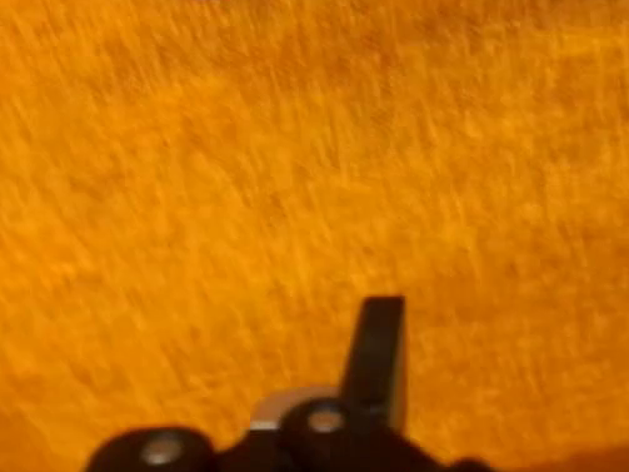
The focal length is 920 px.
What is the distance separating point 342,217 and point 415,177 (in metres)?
0.027

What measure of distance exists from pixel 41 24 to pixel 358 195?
0.100 meters

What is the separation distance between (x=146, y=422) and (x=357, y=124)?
0.487ft

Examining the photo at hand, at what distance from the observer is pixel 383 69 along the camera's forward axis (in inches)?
10.46

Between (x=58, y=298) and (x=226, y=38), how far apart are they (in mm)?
110

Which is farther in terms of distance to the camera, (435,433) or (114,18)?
(435,433)

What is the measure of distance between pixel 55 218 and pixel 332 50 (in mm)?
105

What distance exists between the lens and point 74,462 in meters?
0.368

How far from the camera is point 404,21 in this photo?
0.258m

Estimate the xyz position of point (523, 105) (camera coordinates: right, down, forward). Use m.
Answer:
(0.061, -0.038, 0.264)

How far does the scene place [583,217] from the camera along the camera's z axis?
0.279 metres

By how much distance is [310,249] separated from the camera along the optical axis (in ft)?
0.974

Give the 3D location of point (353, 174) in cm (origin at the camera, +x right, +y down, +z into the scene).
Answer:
(1.2, -1.9, 28.2)

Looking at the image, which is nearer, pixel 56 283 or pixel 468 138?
pixel 468 138

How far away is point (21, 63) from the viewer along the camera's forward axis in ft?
0.922

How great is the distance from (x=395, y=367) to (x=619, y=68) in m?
0.157

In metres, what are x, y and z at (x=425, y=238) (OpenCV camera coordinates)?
(0.035, 0.001, 0.290)

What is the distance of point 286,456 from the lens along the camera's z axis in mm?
113

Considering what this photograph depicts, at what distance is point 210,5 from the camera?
264 mm

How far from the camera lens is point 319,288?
30.4cm

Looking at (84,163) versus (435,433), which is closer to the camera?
(84,163)
